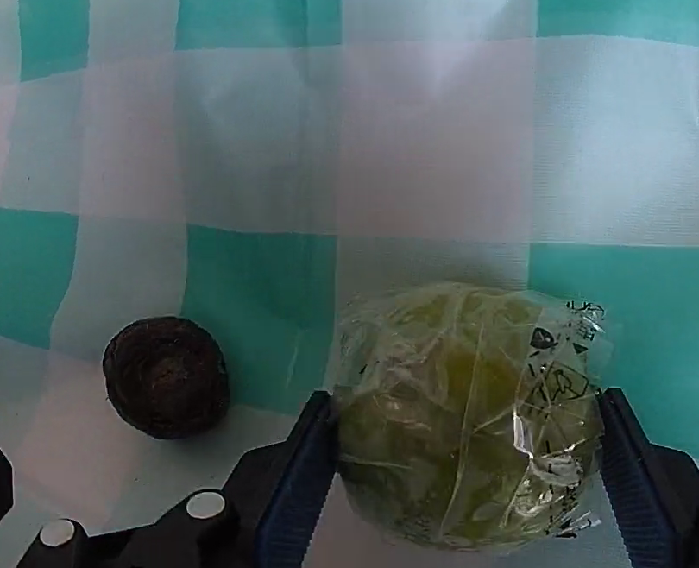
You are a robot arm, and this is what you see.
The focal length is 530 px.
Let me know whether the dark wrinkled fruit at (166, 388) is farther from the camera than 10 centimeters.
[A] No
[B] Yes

B

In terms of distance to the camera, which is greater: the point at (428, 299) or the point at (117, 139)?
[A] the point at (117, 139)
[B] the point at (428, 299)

A

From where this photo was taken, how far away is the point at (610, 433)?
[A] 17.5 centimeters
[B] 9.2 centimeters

B

